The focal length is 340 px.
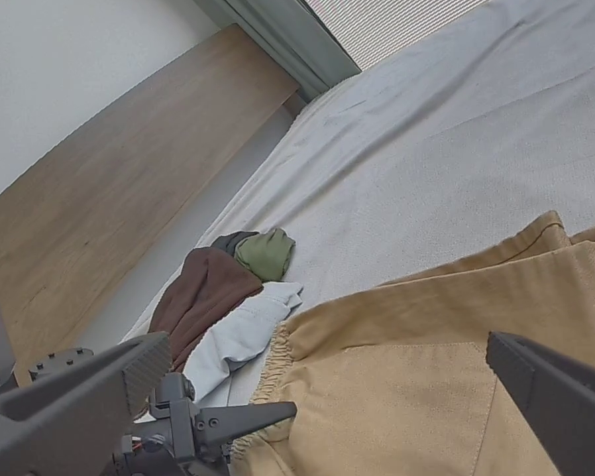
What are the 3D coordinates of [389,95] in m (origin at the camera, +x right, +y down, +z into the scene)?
(0.217, -0.331, 0.738)

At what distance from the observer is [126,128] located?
94.6 cm

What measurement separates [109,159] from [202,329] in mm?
683

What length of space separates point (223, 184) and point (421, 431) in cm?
105.0

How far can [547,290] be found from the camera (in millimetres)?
173

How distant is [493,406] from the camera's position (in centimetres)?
16.8

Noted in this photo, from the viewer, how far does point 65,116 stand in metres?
0.883

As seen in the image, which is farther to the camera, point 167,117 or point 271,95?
point 271,95

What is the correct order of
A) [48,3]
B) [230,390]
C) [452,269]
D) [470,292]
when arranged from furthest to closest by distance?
[48,3], [230,390], [452,269], [470,292]

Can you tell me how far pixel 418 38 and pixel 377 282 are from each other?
3.464 ft

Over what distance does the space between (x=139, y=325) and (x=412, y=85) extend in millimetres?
842

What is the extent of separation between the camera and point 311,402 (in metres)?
0.256

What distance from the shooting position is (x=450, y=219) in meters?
0.332

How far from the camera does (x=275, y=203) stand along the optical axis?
2.429ft

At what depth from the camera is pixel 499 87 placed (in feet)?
1.343

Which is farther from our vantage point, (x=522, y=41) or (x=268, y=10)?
(x=268, y=10)

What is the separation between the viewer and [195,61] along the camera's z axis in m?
1.099

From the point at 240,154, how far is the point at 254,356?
0.907m

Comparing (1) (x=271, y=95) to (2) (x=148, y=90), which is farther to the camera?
(1) (x=271, y=95)

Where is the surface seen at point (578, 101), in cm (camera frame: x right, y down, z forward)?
(30.2, -13.2, 27.5)

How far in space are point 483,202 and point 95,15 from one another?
1.324 metres

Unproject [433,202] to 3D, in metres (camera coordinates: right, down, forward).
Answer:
(0.155, -0.037, 0.371)

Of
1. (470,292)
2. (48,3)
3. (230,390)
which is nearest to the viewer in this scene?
(470,292)
